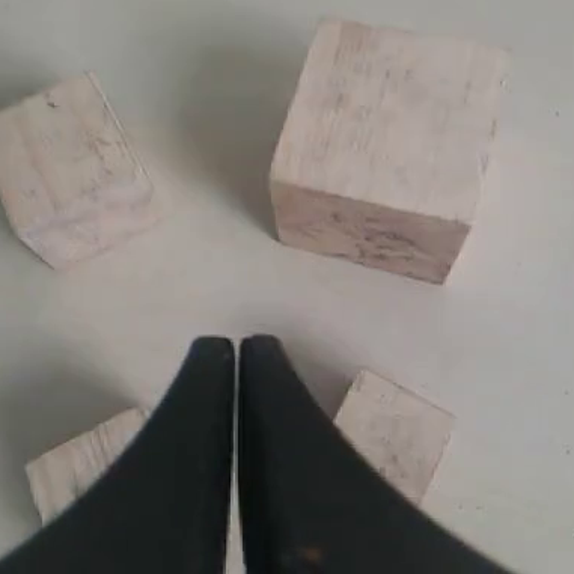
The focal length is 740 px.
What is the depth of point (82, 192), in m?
0.301
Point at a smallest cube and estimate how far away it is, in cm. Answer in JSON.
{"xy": [399, 434], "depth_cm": 27.5}
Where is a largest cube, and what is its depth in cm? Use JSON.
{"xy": [392, 145], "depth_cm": 27.7}
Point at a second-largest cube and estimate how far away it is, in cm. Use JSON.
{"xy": [67, 169], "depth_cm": 30.6}
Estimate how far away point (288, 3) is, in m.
0.408
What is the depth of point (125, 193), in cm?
31.8
